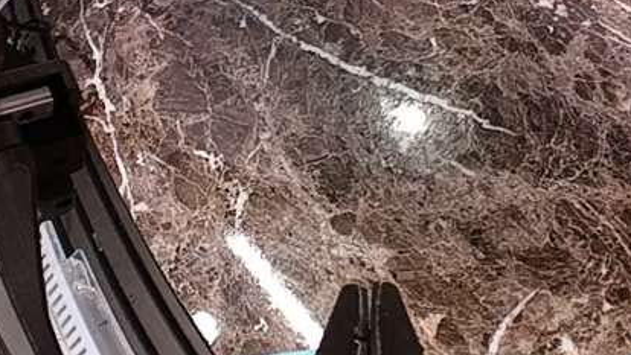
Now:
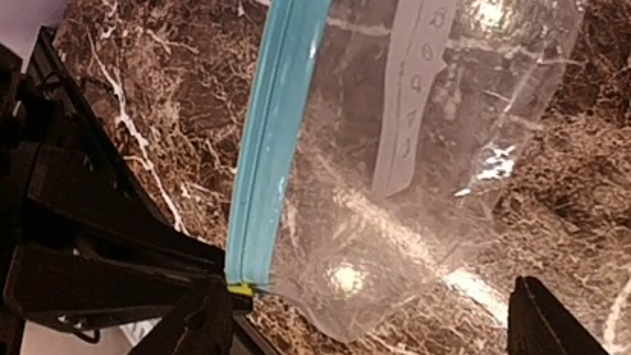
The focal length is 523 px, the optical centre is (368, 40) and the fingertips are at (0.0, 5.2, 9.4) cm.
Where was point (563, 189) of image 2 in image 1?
[479, 224]
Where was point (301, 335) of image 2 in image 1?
[218, 306]
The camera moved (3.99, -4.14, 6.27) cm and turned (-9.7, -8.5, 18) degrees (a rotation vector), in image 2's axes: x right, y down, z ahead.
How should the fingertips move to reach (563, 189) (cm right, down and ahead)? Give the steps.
Match in image 1: (479, 224)
Lens distortion: noticeable, but triangulation still works here
Without the rotation = (479, 224) rotated by (9.7, 8.5, -18) degrees = (596, 82)
Parallax in y = 82 - 189 = -107 px
Pixels from centre = 82 - 40 = 42 px
Depth = (focal length × move down - pixels from centre × move ahead) / parallax = (523 × (-4.14) - 42 × 6.27) / (-107) = (-2165.22 - 263.34) / (-107) = -2428.56 / (-107) = 22.7 cm
Right of the camera ≈ 9.1 cm
Down from the camera ≈ 7.0 cm
From the fingertips = (right, down, depth) - fingertips = (9.1, 7.0, 22.7) - (0.0, 5.2, 9.4) = (9.1, 1.8, 13.3) cm
Between the fingers? no
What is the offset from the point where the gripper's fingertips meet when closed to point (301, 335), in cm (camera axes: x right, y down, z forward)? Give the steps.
Match in image 1: (218, 306)
Lens distortion: noticeable, but triangulation still works here
Without the rotation = (218, 306) rotated by (9.7, 8.5, -18) degrees = (373, 218)
Parallax in y = 218 - 335 = -117 px
Pixels from centre = 218 - 40 = 178 px
Depth = (focal length × move down - pixels from centre × move ahead) / parallax = (523 × (-4.14) - 178 × 6.27) / (-117) = (-2165.22 - 1116.06) / (-117) = -3281.28 / (-117) = 28.0 cm
Right of the camera ≈ -4.1 cm
Down from the camera ≈ 17.8 cm
From the fingertips = (right, down, depth) - fingertips = (-4.1, 17.8, 28.0) - (0.0, 5.2, 9.4) = (-4.1, 12.6, 18.6) cm
Between the fingers? no
